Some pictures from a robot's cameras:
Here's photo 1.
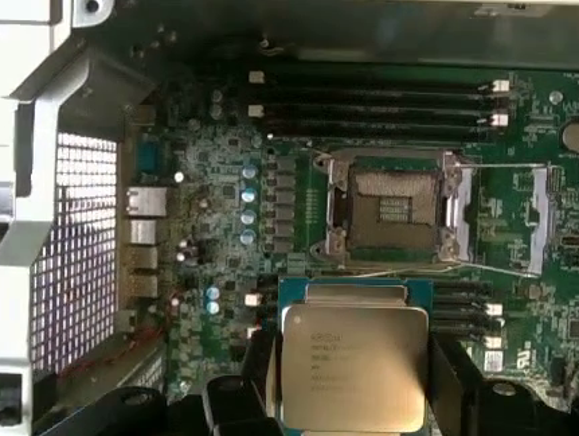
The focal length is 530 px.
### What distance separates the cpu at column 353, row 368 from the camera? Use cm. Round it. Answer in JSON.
{"value_cm": 14}

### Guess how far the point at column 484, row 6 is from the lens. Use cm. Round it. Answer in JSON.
{"value_cm": 22}

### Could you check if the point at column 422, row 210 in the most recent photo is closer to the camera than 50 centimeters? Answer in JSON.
{"value": true}

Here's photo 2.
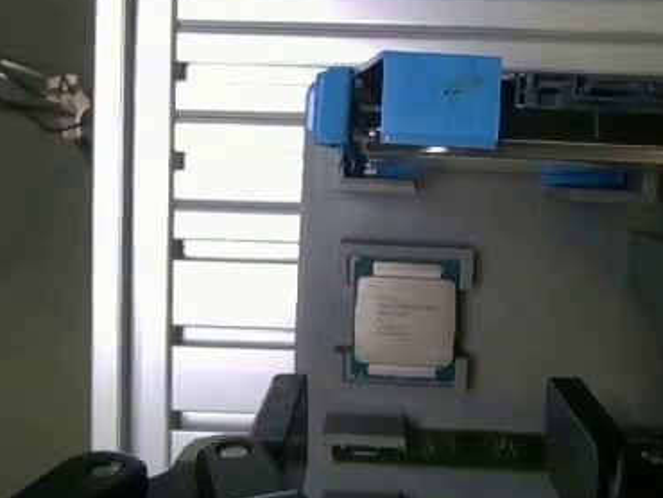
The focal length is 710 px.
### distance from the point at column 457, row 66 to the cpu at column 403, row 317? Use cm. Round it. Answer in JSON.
{"value_cm": 16}

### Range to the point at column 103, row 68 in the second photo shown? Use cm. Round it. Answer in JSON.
{"value_cm": 31}

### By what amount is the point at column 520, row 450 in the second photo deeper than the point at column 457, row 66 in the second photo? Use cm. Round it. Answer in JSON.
{"value_cm": 16}

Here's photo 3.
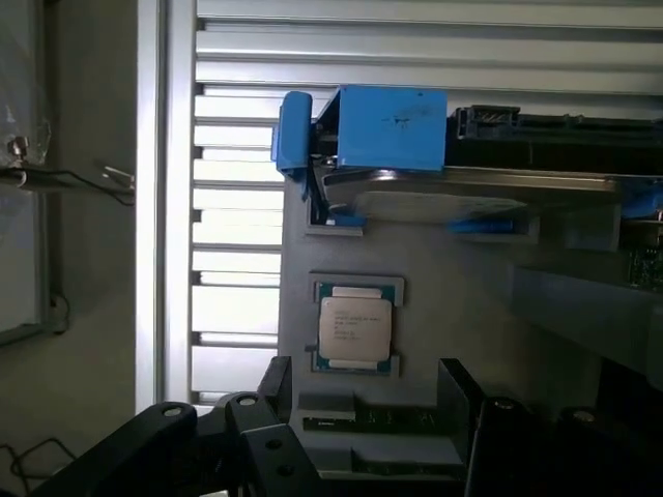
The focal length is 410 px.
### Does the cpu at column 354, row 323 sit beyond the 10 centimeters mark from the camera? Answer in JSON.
{"value": true}

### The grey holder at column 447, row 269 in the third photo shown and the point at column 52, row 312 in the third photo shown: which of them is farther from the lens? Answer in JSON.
{"value": "point at column 52, row 312 in the third photo shown"}

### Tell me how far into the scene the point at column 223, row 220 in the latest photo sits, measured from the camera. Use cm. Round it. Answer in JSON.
{"value_cm": 26}

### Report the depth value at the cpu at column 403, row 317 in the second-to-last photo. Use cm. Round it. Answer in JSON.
{"value_cm": 30}

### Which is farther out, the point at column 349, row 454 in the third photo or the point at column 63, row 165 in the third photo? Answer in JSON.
{"value": "point at column 63, row 165 in the third photo"}

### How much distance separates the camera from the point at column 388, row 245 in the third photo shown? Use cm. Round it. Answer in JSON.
{"value_cm": 25}

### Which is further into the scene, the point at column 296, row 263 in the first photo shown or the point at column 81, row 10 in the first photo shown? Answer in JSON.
{"value": "point at column 296, row 263 in the first photo shown"}

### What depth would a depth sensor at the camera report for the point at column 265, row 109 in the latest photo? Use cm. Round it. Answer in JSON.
{"value_cm": 26}

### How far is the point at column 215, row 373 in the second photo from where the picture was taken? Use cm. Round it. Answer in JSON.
{"value_cm": 33}

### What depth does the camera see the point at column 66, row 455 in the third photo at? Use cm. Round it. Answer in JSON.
{"value_cm": 113}

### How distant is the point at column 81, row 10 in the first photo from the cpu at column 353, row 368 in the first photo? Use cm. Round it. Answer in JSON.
{"value_cm": 16}

